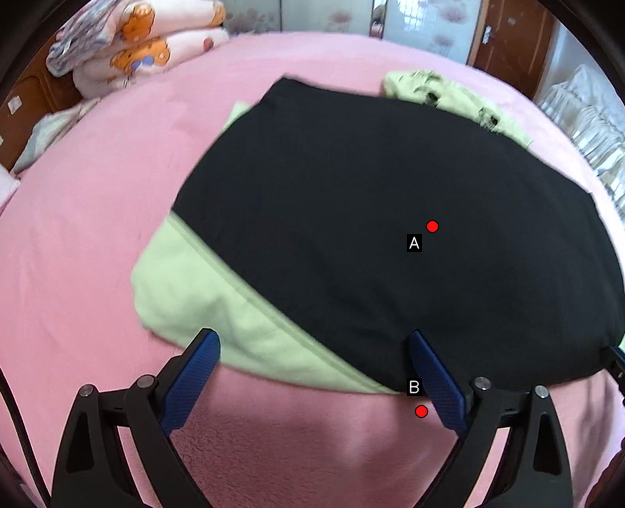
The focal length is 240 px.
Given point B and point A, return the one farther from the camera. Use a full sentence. Between point A and point B, the one that lies farther from the camera is point A.
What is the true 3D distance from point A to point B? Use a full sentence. Point A and point B are 0.109 meters apart.
